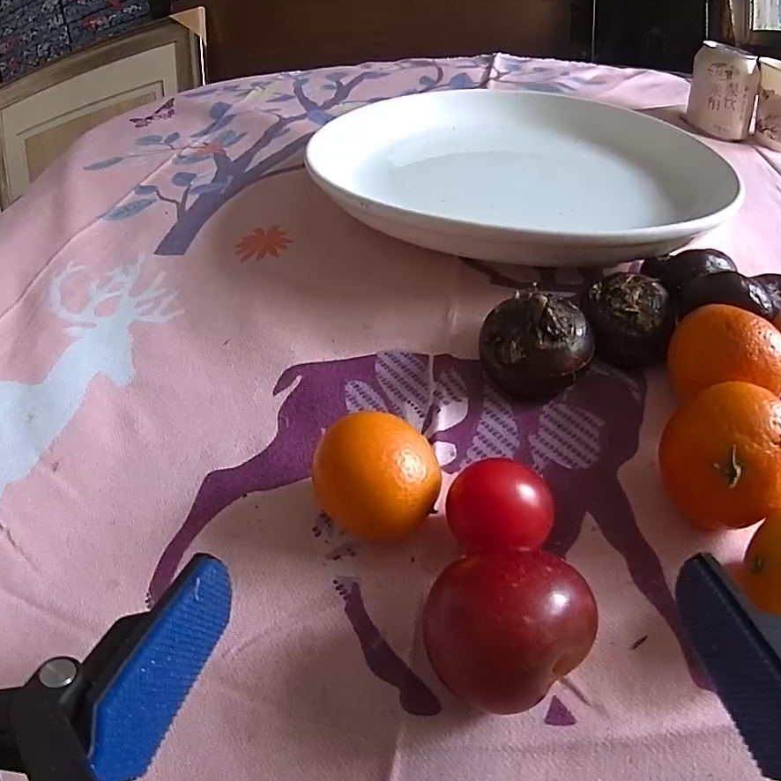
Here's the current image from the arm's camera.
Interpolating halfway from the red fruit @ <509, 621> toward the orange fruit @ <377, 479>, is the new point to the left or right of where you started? Left
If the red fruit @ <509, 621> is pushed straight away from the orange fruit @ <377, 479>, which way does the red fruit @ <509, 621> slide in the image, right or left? Right
